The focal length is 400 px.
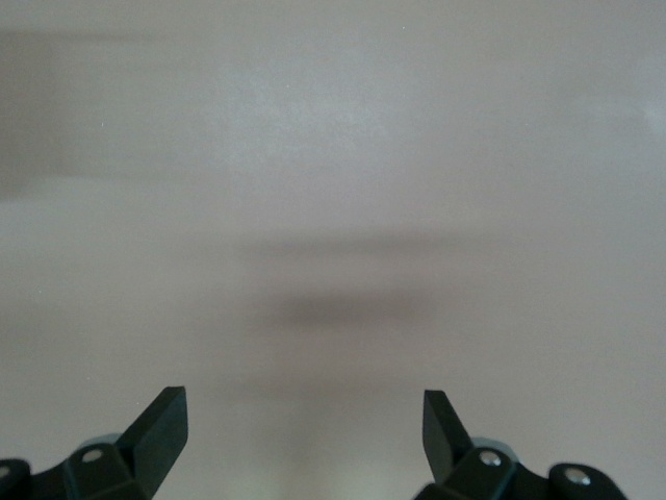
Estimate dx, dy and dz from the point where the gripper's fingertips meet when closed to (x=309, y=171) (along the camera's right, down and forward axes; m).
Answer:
(-0.023, -0.165, 0.363)

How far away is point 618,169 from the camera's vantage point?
53.3 centimetres

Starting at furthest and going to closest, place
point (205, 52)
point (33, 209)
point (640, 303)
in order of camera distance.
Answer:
point (640, 303), point (33, 209), point (205, 52)

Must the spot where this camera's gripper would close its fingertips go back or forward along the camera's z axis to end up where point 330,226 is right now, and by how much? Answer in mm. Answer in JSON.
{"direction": "forward", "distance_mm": 377}

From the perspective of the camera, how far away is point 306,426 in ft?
1.954

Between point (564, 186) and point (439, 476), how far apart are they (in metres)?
0.514

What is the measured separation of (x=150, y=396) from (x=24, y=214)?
302 mm

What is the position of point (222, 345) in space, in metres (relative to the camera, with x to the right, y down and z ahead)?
(-0.161, 0.133, 0.569)

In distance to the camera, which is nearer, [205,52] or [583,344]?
[205,52]

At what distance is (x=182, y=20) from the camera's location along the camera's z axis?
19.29 inches

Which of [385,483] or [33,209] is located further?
[385,483]

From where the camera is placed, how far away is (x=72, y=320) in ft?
1.833

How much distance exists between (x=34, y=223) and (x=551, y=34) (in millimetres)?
713

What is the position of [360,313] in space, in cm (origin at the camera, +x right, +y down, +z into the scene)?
(3.5, 8.6, 56.4)

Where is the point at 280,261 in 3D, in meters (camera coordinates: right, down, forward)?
(-0.075, 0.014, 0.549)

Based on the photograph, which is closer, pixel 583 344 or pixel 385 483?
pixel 583 344

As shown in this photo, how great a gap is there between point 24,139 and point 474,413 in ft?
2.372

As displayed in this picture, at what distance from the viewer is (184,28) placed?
1.613 ft

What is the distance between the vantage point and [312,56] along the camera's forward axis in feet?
1.644

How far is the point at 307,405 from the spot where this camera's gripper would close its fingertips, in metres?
0.457

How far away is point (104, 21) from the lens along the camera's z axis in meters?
0.489

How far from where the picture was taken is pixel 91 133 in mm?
513

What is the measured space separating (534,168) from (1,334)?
0.768 metres

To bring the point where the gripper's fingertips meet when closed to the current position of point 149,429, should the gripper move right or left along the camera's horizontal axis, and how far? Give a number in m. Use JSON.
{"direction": "left", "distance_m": 0.045}

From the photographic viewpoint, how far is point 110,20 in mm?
489

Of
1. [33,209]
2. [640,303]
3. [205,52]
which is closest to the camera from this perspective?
[205,52]

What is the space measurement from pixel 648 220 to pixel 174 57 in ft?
2.174
